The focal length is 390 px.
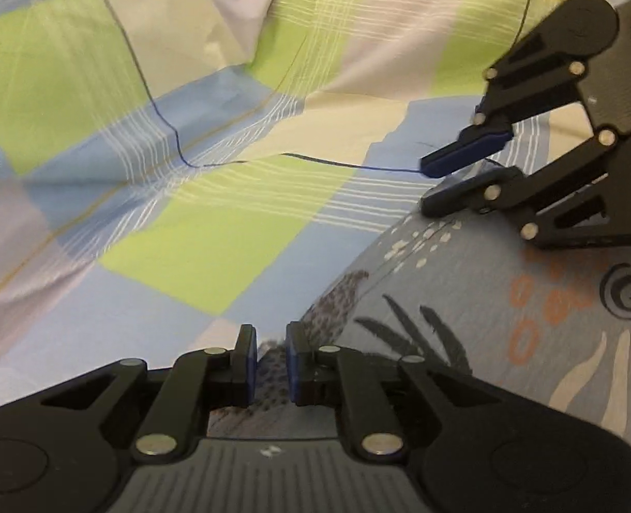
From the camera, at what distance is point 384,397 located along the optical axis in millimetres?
77

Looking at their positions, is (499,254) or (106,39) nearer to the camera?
(499,254)

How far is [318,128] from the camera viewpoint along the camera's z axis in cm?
38.3

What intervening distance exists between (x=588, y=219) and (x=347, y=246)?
0.139 m

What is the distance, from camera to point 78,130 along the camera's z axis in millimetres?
274

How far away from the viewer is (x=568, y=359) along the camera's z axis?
4.67 inches

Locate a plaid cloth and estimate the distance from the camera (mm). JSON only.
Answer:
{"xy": [174, 117], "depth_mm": 373}

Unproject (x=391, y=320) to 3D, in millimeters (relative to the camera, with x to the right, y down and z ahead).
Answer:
(30, 25, 149)

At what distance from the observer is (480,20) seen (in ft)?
1.074

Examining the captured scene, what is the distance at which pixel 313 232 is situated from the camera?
251mm

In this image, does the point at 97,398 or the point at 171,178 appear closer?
the point at 97,398

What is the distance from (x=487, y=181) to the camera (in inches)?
6.75

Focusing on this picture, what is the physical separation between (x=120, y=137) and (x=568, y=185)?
35.1 cm

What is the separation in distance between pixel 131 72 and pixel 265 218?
0.705 feet

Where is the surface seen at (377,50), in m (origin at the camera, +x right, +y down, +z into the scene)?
(0.077, -0.236, 0.397)

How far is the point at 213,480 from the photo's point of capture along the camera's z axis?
52 mm

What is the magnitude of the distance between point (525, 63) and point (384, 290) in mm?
138

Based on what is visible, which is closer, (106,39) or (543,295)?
(543,295)

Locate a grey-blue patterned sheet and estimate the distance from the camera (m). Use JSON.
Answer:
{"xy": [536, 376], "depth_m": 0.117}
